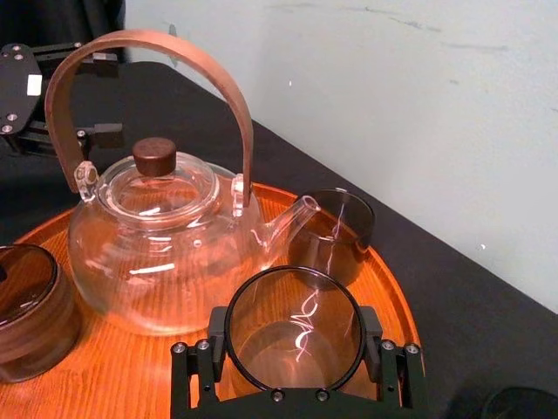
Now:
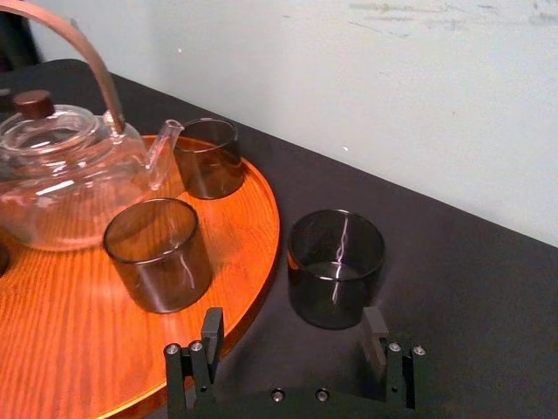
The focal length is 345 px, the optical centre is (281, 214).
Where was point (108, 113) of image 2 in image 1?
[239, 179]
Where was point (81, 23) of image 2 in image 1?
[183, 31]
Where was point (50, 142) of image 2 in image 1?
[160, 208]
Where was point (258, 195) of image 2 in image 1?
[379, 295]
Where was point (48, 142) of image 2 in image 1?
[158, 207]
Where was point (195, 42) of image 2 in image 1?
[314, 80]
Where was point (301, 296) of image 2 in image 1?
out of view
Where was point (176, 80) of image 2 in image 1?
[276, 113]
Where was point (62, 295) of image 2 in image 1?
[137, 403]
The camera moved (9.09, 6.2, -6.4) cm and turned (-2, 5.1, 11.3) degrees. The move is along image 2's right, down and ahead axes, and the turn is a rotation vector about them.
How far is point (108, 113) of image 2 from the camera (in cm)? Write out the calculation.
Same point in image 1: (239, 179)
Lens distortion: small
Without the rotation = (239, 179) rotated by (2, -5.1, -11.3) degrees = (200, 178)
Parallax in x = 200 - 108 = 92 px
Pixels from centre = 200 - 281 = -81 px
Depth = (focal length * move right - pixels from centre * move ahead) / parallax = (345 * 9.09 - (-81) * (-6.4)) / 92 = (3136.05 - 518.4) / 92 = 2617.65 / 92 = 28.5 cm
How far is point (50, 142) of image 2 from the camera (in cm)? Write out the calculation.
Same point in image 1: (160, 208)
Lens distortion: small
Without the rotation = (160, 208) rotated by (2, -5.1, -11.3) degrees = (125, 223)
Parallax in y = 223 - 142 = 81 px
Pixels from centre = 223 - 214 = 9 px
Depth = (focal length * move down - pixels from centre * move ahead) / parallax = (345 * 6.2 - 9 * (-6.4)) / 81 = (2139 - (-57.6)) / 81 = 2196.6 / 81 = 27.1 cm
